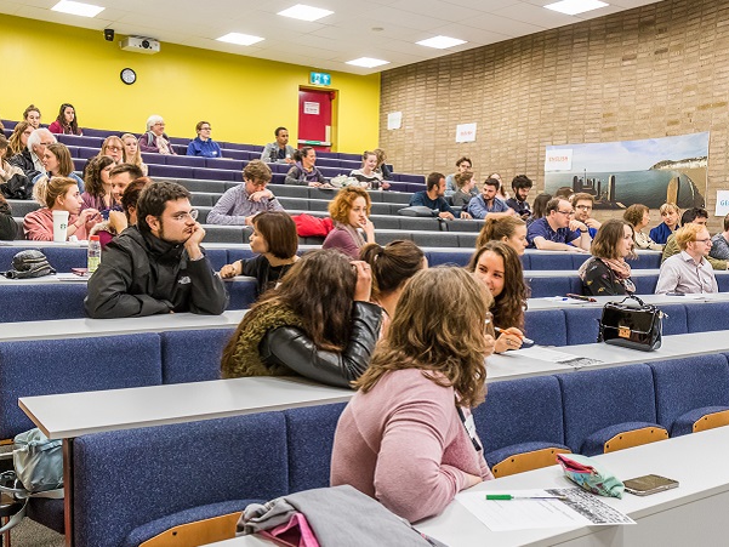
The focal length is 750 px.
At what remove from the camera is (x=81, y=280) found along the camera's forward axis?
326cm

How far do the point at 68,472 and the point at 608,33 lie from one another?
10390 millimetres

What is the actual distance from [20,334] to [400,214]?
6.52 m

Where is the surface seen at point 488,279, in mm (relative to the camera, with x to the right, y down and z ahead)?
(502, 25, 3077)

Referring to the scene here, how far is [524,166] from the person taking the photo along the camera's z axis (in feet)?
38.7

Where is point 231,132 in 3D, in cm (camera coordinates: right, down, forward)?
(-250, -263, 1396)

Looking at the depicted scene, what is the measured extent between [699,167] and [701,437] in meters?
8.07

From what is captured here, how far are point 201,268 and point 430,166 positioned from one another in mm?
11050

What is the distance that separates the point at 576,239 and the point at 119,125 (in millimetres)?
8826

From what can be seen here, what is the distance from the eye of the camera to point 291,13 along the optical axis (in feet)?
35.3

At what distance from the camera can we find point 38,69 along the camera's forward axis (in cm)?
1201

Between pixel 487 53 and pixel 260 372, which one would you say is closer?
pixel 260 372

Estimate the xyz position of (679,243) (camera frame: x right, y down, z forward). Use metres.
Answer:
(2.25, -0.22, 5.45)

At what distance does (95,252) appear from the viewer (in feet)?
11.8

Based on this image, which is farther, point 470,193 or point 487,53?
point 487,53

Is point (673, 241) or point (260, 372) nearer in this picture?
point (260, 372)

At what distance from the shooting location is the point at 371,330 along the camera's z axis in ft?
7.21

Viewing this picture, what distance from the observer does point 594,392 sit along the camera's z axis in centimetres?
261

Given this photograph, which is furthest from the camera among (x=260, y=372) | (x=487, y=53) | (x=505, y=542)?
(x=487, y=53)

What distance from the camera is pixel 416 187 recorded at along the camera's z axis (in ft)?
38.9

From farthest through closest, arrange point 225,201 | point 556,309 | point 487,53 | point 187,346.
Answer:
point 487,53 > point 225,201 > point 556,309 > point 187,346

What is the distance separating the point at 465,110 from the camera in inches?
514

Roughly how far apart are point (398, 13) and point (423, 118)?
3.69 m
